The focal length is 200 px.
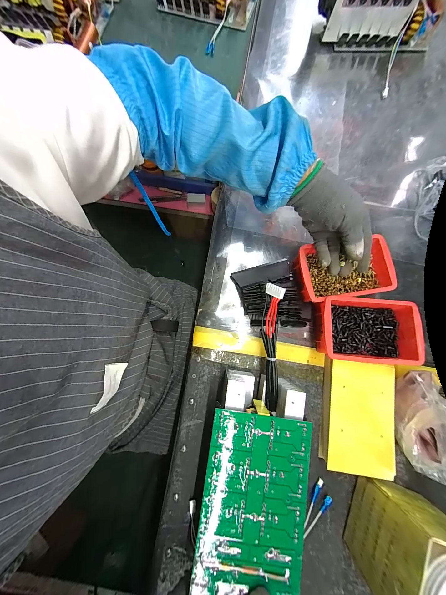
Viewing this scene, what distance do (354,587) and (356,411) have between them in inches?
9.84

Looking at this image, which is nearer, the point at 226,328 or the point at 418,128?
the point at 226,328

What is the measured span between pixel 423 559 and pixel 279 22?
1019mm

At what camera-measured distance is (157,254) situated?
3.840ft

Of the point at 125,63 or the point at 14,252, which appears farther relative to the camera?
the point at 125,63

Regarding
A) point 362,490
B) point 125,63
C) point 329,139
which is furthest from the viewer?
point 329,139

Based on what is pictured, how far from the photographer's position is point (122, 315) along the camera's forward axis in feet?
0.837

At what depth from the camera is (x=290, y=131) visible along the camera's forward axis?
22.3cm

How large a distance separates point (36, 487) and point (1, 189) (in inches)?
9.46

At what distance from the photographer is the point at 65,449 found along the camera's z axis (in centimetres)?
19.2

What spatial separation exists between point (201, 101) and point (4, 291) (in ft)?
0.893

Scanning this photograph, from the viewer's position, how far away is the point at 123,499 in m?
0.916

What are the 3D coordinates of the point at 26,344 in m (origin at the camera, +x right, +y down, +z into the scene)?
(-0.156, 0.037, 0.160)

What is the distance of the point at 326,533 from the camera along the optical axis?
0.310m

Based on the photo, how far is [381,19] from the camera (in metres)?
0.438

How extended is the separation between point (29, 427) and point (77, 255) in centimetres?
15.7

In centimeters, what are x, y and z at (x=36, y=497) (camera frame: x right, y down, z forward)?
(-16.1, 17.3, 17.5)

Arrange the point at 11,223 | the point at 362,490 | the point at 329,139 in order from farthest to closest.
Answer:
the point at 329,139, the point at 362,490, the point at 11,223

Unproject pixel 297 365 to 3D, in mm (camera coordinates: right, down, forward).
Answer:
(129, 118, 352)

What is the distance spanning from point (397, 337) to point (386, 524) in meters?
0.251

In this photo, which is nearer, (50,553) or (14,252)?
(14,252)

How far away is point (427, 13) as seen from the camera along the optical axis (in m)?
0.430

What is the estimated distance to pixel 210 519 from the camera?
237 mm
